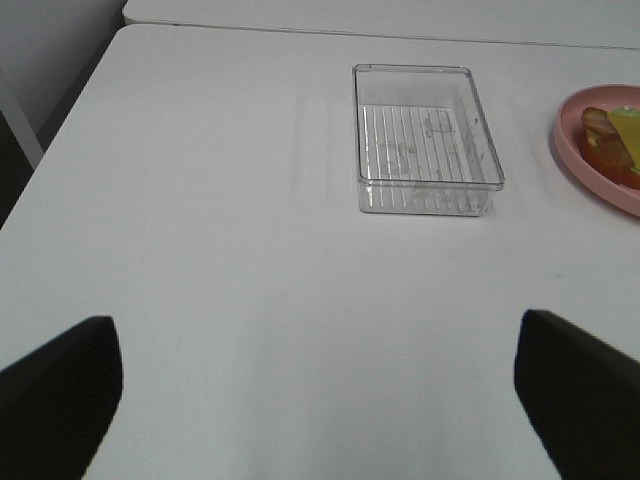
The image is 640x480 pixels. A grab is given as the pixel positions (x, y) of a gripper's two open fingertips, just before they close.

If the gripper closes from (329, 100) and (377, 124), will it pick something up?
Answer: Yes

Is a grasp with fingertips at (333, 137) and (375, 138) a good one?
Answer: Yes

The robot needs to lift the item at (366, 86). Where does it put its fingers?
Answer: [[454, 162], [504, 165]]

